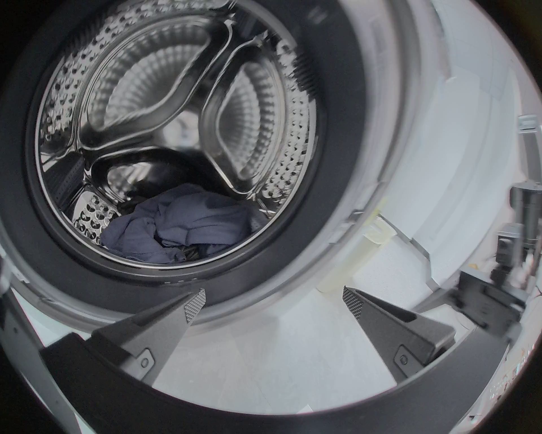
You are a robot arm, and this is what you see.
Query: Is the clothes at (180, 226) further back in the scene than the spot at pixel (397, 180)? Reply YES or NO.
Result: YES.
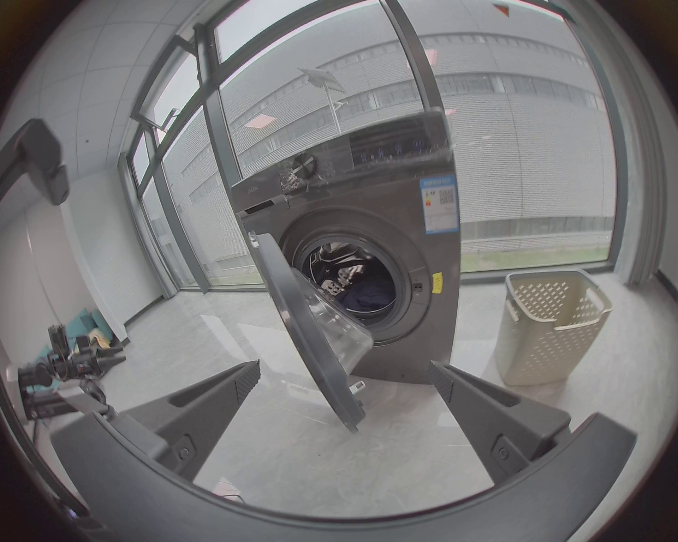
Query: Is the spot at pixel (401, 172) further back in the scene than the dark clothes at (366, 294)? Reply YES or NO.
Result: NO.
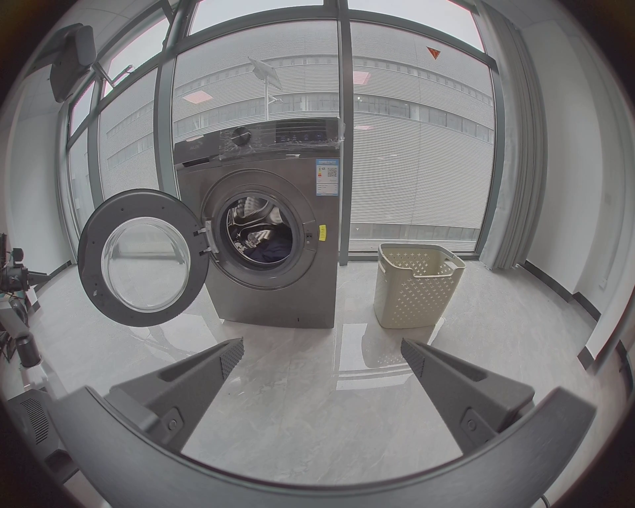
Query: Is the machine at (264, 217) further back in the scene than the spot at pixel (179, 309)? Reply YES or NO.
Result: YES.
